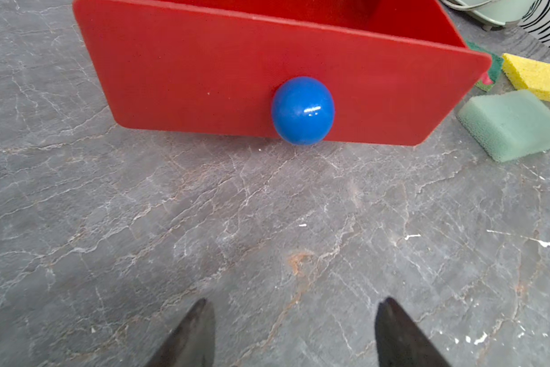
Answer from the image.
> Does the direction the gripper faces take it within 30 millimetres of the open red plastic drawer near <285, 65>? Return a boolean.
False
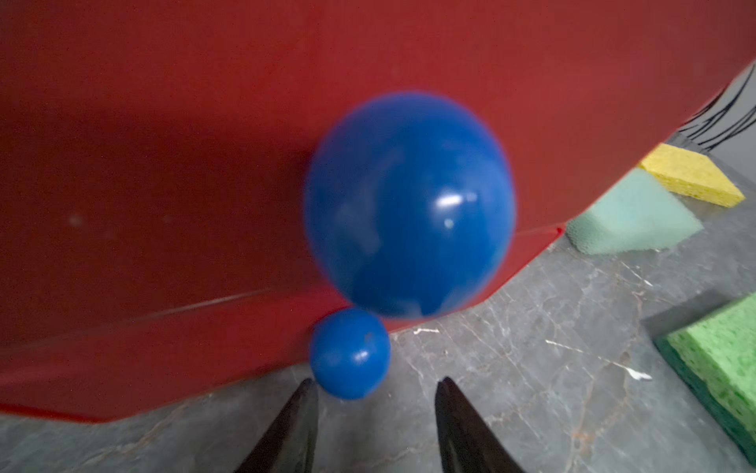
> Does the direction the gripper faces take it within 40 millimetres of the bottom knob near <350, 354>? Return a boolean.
True
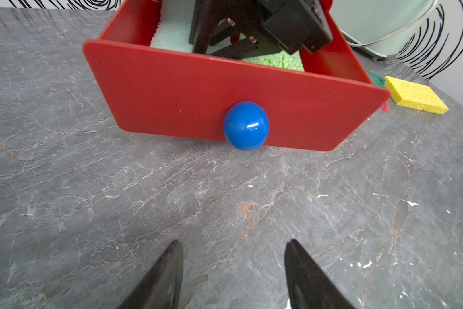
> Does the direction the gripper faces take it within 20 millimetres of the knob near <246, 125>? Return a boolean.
False
